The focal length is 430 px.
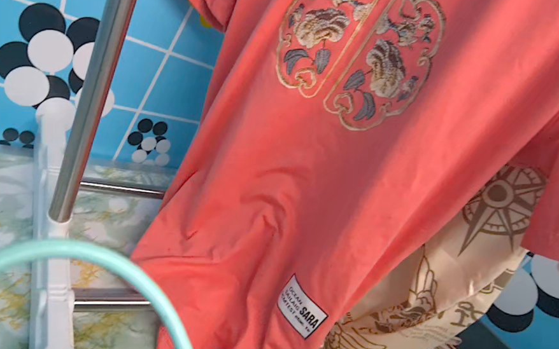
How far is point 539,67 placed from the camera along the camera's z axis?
0.358 meters

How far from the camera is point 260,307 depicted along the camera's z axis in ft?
1.510

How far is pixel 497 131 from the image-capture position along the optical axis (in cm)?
38.1

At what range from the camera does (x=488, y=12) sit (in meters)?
0.355

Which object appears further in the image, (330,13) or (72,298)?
(330,13)

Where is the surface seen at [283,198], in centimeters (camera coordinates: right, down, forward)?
(0.0, 2.1, 46.7)

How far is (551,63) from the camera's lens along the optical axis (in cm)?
35.7

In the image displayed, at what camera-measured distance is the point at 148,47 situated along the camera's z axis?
55.4cm

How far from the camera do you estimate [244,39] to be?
474mm

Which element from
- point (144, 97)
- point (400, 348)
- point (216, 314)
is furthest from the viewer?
point (144, 97)

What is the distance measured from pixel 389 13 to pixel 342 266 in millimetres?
215

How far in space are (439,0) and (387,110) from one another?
0.306 feet

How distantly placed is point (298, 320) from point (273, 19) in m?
0.278

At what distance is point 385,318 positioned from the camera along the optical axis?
504 millimetres

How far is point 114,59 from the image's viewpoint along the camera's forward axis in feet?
1.072

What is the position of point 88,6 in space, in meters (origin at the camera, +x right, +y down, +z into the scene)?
(-0.238, -0.198, 0.483)

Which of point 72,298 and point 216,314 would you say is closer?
point 72,298

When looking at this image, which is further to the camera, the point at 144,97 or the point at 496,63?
the point at 144,97

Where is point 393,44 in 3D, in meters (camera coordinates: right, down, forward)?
(0.096, -0.110, 0.404)

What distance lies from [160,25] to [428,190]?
1.221ft

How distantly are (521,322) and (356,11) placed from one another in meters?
0.673

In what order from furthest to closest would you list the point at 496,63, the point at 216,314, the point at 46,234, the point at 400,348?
the point at 400,348
the point at 216,314
the point at 46,234
the point at 496,63

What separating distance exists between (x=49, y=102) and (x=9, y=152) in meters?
0.083
